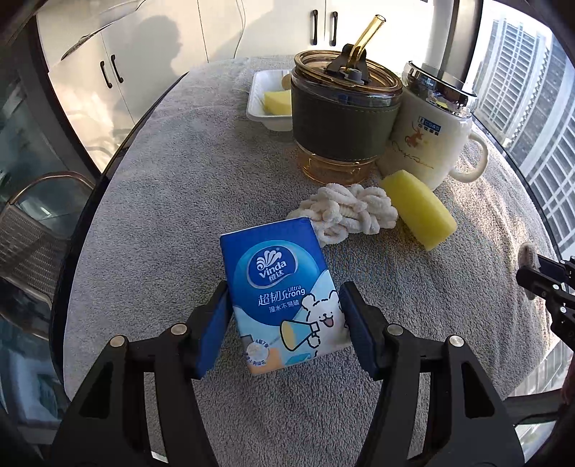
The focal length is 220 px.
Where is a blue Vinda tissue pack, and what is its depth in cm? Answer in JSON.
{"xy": [284, 291], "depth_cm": 9.8}
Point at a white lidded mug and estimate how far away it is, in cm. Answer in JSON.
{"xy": [428, 133], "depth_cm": 14.2}
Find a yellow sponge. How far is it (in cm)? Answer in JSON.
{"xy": [417, 208], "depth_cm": 14.1}
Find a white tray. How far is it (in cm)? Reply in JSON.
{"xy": [257, 104], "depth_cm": 25.5}
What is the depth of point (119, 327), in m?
0.13
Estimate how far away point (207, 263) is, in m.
0.17
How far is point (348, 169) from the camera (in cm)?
17.7
